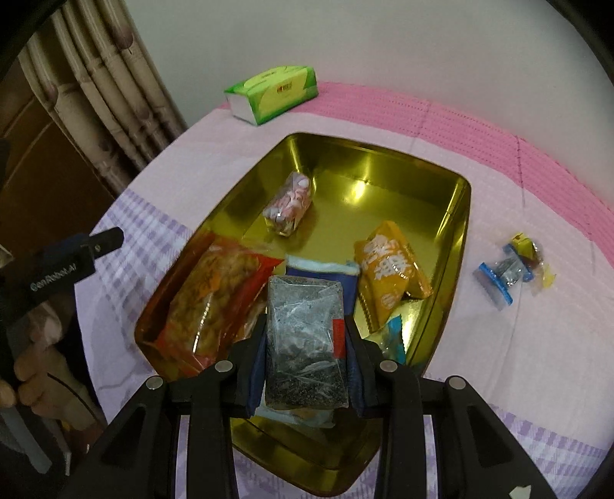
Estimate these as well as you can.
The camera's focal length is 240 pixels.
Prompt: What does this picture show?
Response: A black gripper holds a clear-wrapped dark packet over a shiny gold tray of snack packets on a table covered with a pink, white and purple checked cloth.

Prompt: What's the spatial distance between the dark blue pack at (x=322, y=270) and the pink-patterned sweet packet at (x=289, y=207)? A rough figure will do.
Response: ~58 millimeters

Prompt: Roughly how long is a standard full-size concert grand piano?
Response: A concert grand piano is about 2.7 metres long.

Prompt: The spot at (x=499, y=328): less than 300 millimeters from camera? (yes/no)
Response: Yes

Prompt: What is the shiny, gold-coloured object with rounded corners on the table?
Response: It is a tray.

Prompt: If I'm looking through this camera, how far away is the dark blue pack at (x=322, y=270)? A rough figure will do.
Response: ~169 millimeters

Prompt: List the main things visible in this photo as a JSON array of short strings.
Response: ["gold tray", "snack packets", "small wrapped sweets", "green and yellow pack", "tablecloth", "black gripper", "hand", "curtain"]

